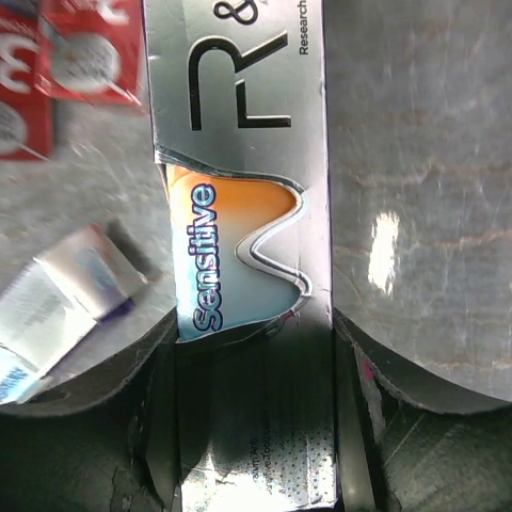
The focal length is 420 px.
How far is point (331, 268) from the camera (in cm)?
11.4
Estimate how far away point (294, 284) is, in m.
0.112
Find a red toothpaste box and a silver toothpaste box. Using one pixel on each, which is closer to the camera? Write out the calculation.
Red toothpaste box: pixel (3, 114), depth ~ 21.5 cm
Silver toothpaste box: pixel (238, 64), depth ~ 10.5 cm
Comparison: 10.5 < 21.5
Closer: silver toothpaste box
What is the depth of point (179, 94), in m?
0.104
